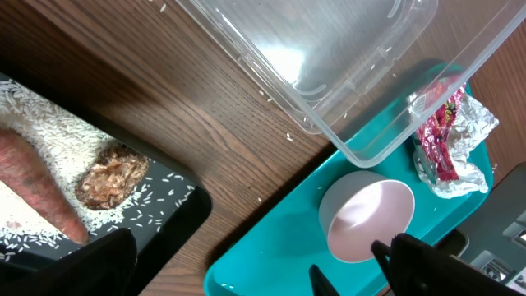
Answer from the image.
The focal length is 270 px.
The real-world width of the brown chunk near column 117, row 171 is close to 3.6 cm.
At its longest, the brown chunk near column 117, row 171 measures roughly 6.2 cm.
Out of the teal tray near column 261, row 268 and the brown chunk near column 117, row 171, closest to the camera is the brown chunk.
